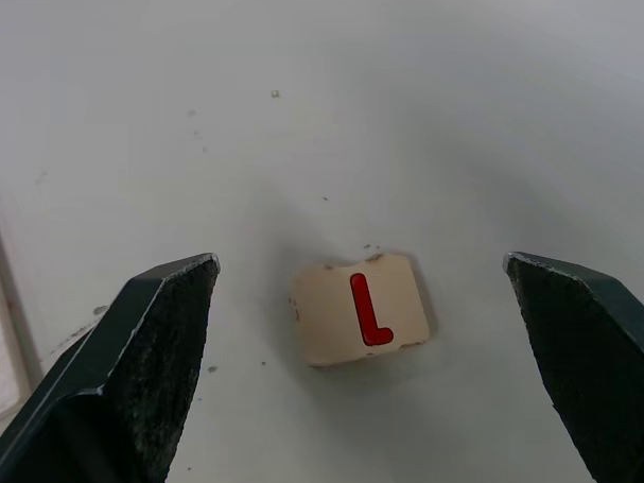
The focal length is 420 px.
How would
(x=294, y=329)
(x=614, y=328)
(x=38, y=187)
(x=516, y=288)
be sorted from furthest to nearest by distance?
(x=38, y=187)
(x=294, y=329)
(x=516, y=288)
(x=614, y=328)

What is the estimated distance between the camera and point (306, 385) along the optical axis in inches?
4.42

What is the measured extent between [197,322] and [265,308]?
1.42 inches

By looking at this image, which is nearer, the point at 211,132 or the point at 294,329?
the point at 294,329

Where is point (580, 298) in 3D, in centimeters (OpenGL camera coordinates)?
(4.6, -1.0, -7.3)

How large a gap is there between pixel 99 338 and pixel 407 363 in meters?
0.08

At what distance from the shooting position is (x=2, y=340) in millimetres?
122

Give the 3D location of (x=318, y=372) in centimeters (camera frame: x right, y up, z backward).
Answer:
(-0.1, -3.6, -11.4)

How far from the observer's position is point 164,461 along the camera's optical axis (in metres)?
0.07

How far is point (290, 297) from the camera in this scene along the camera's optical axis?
0.12m

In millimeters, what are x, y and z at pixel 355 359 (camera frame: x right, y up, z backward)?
(9, -32, -114)

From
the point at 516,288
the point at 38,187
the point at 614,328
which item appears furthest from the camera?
the point at 38,187

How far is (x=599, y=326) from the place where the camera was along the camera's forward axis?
68 mm

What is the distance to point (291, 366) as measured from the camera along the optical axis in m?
0.12

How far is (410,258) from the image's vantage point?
0.13 m

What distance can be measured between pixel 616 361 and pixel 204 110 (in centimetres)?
14.1

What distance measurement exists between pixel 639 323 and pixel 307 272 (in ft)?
0.27

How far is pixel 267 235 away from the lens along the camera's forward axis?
0.13 metres

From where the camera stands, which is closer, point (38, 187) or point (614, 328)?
point (614, 328)

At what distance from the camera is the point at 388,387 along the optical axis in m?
0.11

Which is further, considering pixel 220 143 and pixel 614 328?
pixel 220 143

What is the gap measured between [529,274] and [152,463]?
8.2 centimetres
